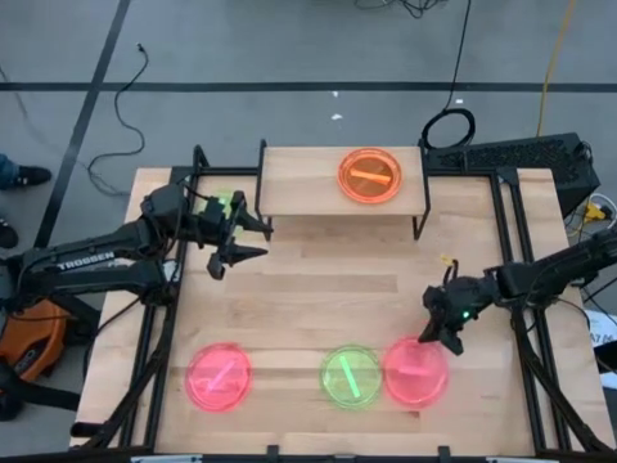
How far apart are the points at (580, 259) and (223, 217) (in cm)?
66.7
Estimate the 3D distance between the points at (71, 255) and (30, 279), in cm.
7.6
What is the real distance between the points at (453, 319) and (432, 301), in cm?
6.7
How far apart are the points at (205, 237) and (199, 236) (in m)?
0.019
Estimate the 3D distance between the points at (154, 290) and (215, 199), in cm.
30.9
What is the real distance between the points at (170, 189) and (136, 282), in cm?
27.9
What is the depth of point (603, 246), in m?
0.708
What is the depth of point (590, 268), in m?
0.807
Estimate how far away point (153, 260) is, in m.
0.936
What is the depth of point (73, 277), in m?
0.818
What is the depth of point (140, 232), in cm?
78.2
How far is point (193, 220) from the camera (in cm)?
79.4
